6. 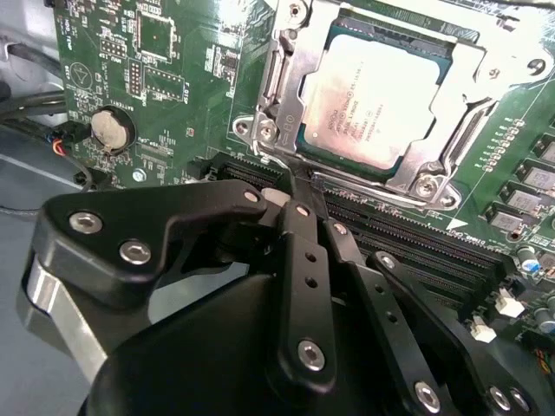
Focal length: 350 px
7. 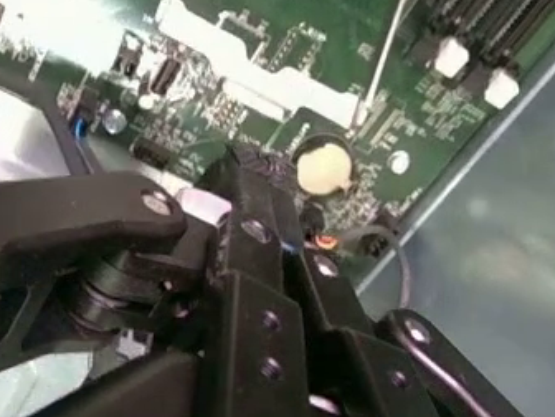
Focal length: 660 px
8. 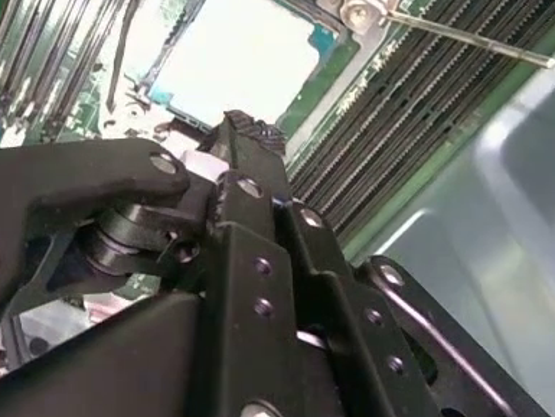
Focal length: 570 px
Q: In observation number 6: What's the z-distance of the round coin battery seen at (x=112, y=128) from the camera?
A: Roughly 16.8 cm.
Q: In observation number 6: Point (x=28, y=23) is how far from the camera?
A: Maybe 17.4 cm.
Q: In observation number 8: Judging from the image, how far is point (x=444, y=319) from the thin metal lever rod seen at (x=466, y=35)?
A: My estimate is 11.5 cm.
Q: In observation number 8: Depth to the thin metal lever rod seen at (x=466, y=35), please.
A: Its depth is about 19.7 cm.
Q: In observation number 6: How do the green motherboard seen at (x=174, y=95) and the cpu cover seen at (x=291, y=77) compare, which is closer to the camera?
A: The cpu cover is closer to the camera.
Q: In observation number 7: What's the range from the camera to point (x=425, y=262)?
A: The camera is 23.5 cm from point (x=425, y=262).
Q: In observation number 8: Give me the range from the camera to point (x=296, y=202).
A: I'd estimate 13.6 cm.
